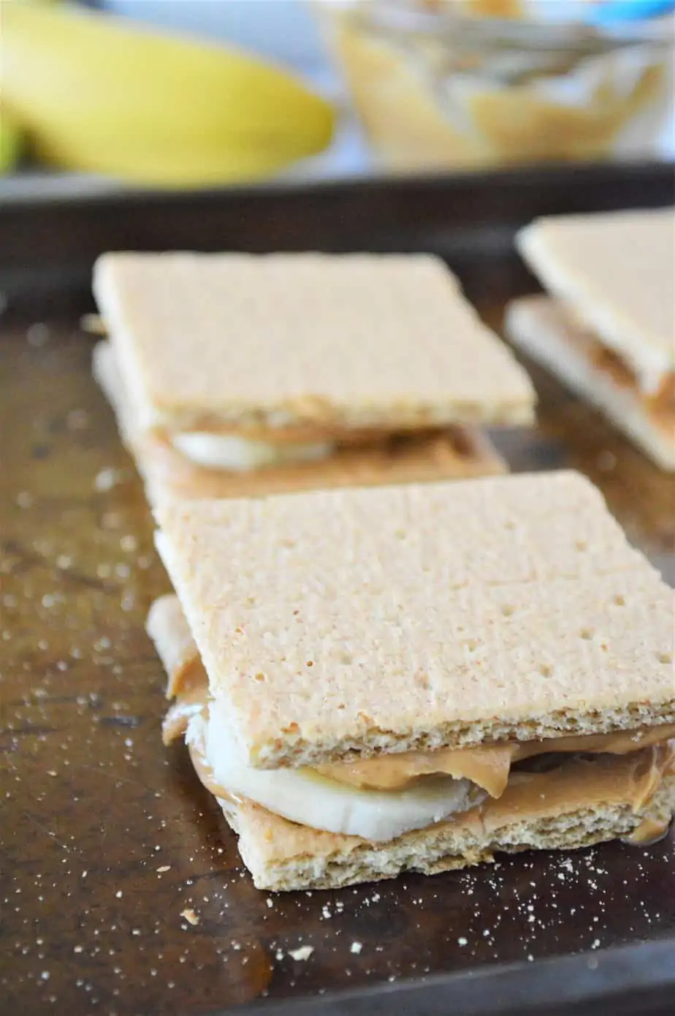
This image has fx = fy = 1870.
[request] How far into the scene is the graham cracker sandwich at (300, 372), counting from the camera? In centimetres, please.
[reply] 29.4
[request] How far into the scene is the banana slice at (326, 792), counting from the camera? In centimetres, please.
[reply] 22.7
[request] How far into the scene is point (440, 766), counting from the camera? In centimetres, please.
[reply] 22.6
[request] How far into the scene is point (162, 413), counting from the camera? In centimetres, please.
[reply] 28.1
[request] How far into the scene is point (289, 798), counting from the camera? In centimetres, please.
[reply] 22.8
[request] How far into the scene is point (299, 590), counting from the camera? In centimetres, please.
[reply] 24.2
